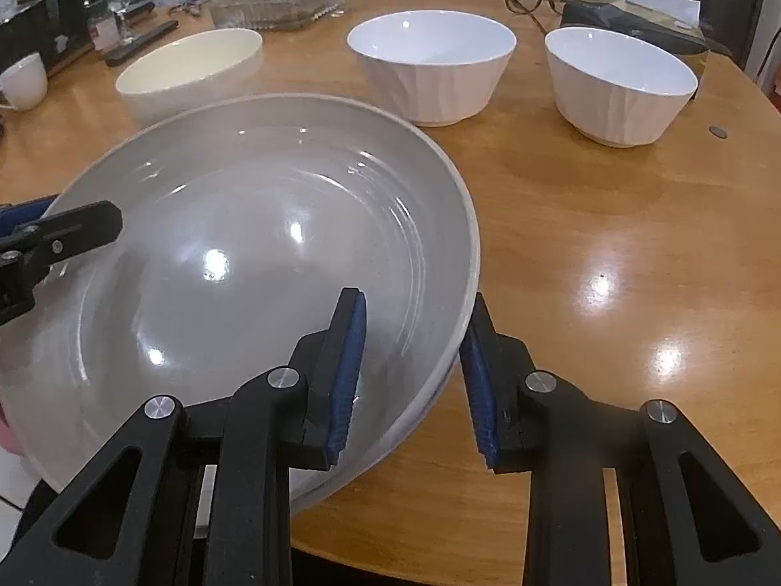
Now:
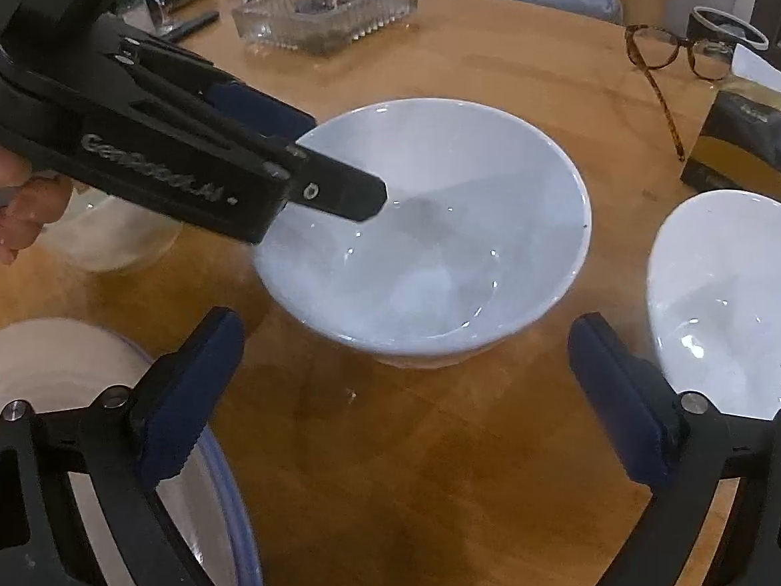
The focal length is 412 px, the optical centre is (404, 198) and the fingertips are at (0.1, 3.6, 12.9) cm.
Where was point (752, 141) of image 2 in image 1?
[592, 20]
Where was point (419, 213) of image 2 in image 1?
[426, 67]
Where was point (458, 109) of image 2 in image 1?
[429, 15]
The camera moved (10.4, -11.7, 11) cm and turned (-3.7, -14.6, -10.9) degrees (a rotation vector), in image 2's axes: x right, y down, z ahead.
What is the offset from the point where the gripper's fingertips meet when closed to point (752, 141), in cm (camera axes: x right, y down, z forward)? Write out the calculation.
Same point in image 1: (592, 20)
Lens distortion: too large to triangulate
Depth by eye ≈ 16.2 cm
Right of the camera ≈ 18.9 cm
Down from the camera ≈ -3.1 cm
From the fingertips = (right, down, depth) − fingertips = (18.9, -3.1, 16.2) − (0.1, 3.6, 12.9) = (18.8, -6.7, 3.3) cm
Would closing now pinch that exact spot? no
